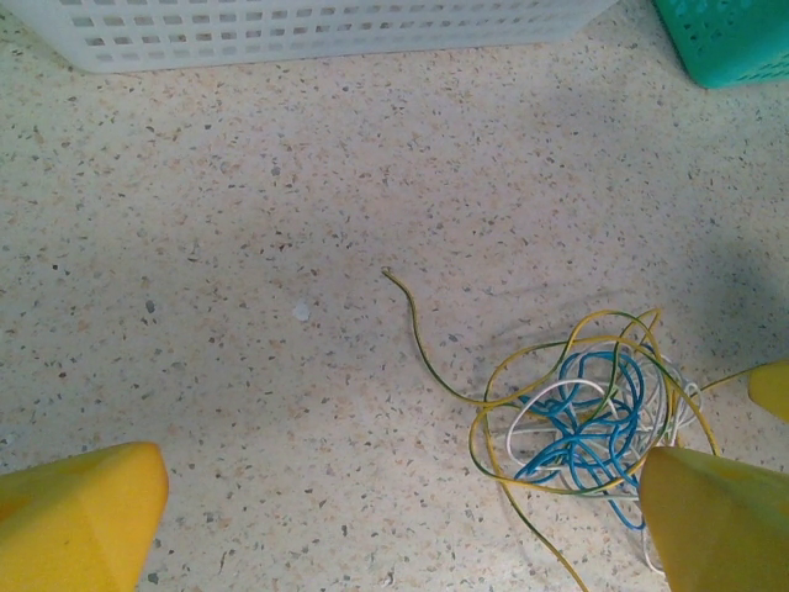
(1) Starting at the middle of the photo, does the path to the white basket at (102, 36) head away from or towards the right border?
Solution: away from
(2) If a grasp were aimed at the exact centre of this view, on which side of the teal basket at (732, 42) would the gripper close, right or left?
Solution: left
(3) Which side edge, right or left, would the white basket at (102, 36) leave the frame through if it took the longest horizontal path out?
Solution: right
